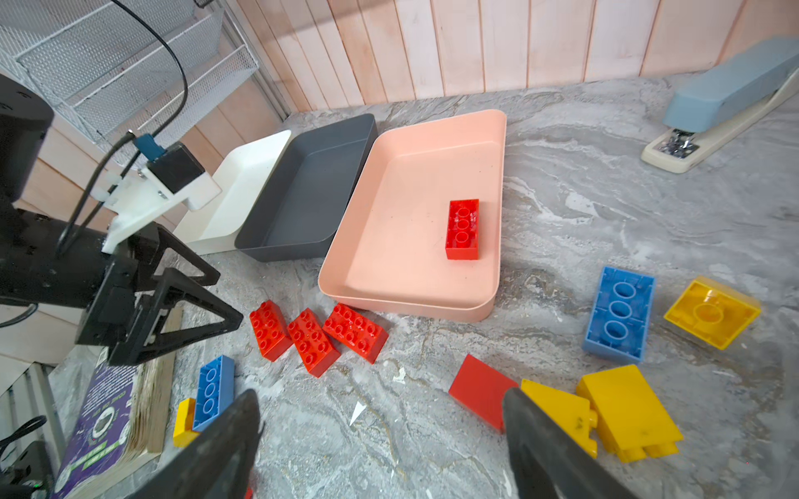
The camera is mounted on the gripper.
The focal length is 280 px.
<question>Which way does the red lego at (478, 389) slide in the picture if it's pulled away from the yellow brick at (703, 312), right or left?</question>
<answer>Left.</answer>
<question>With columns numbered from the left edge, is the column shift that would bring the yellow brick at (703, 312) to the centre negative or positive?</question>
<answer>Negative.</answer>
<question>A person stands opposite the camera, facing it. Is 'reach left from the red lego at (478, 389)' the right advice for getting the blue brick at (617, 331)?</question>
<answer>Yes.</answer>
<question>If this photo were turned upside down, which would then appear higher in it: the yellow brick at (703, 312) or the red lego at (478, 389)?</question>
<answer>The red lego.</answer>
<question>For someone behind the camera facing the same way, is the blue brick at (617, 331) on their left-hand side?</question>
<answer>No.</answer>
